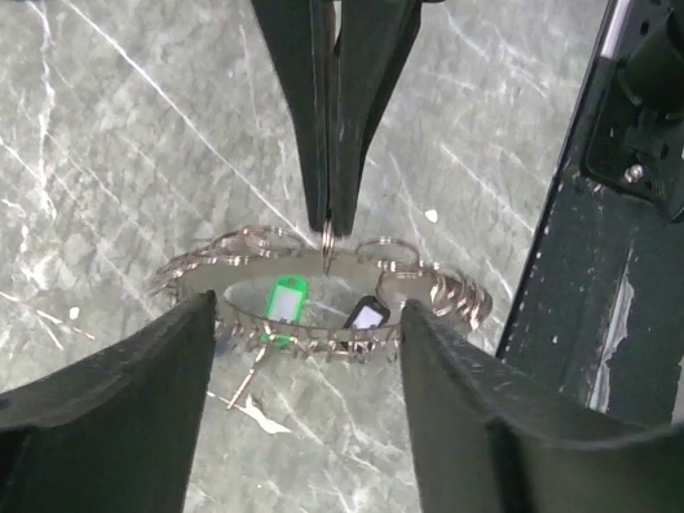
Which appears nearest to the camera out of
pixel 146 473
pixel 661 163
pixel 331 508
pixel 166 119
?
pixel 146 473

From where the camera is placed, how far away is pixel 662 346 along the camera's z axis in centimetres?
38.1

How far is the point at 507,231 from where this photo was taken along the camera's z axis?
0.399m

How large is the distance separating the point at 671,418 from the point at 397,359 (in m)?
0.182

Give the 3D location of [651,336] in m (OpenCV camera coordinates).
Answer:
(0.209, 0.054, 0.381)

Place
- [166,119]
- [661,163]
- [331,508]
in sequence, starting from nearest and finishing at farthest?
[331,508] → [166,119] → [661,163]

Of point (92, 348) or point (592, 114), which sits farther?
point (592, 114)

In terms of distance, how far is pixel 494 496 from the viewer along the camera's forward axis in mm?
66

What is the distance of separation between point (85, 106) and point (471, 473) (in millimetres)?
395

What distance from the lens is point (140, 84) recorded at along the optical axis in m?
0.399

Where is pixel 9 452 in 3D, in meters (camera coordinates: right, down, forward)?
(-0.033, 0.019, 0.054)

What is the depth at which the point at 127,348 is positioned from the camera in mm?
103

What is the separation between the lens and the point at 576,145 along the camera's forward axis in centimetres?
42.8

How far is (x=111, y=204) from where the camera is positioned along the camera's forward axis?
36.8 centimetres

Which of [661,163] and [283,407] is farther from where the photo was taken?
[661,163]

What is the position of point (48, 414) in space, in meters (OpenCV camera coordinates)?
(-0.038, 0.020, 0.071)

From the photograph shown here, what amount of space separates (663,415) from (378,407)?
18.7 centimetres

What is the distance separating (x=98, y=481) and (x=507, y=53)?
455 millimetres

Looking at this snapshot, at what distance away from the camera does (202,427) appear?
0.332m

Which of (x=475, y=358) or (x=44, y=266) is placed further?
(x=44, y=266)

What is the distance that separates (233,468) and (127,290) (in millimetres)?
128

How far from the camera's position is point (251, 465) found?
1.079ft

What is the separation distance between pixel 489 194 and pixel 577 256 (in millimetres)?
75
